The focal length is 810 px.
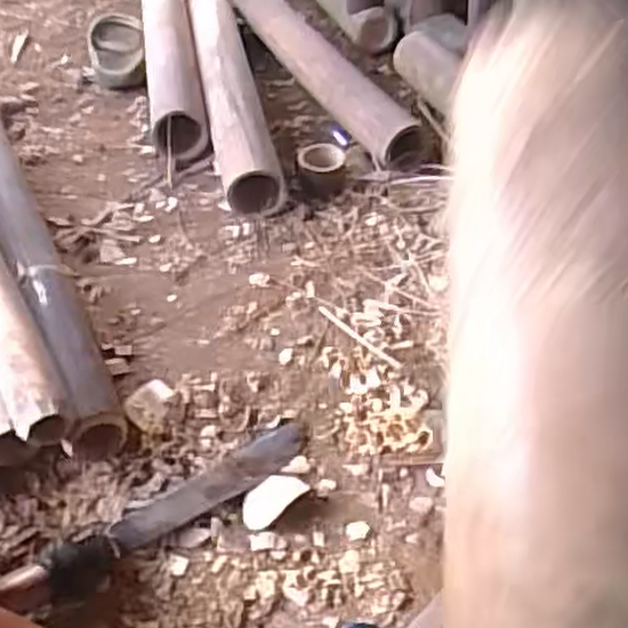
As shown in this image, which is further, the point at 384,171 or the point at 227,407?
the point at 384,171

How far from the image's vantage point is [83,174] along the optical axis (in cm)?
115.8

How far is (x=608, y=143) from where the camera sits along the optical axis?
0.722 ft

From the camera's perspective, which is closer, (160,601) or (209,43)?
(160,601)

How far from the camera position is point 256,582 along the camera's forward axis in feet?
2.217

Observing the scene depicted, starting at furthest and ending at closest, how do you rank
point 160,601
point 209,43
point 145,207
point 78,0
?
point 78,0 > point 209,43 > point 145,207 > point 160,601

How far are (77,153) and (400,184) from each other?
479 millimetres

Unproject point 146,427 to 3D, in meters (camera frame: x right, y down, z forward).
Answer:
(-0.164, 0.111, 0.796)

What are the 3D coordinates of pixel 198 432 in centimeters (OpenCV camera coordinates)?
(-11.3, 11.5, 79.1)

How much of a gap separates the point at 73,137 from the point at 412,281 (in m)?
0.611

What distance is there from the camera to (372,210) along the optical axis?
1057 mm

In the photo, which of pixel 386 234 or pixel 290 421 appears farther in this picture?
pixel 386 234

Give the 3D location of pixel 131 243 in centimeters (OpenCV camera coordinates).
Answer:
(-23.1, -8.9, 103.0)

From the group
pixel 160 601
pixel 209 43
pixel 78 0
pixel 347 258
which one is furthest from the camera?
pixel 78 0

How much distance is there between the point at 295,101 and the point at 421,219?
0.376 metres

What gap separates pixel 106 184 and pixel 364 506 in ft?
2.076

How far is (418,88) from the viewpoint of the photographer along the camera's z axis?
4.053 ft

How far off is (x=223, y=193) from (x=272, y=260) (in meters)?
0.162

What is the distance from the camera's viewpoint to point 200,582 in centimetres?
68.1

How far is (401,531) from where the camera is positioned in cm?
71.1

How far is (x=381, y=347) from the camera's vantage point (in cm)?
86.4

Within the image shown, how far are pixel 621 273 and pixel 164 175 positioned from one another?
3.258 ft

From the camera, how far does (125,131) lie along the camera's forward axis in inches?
49.08
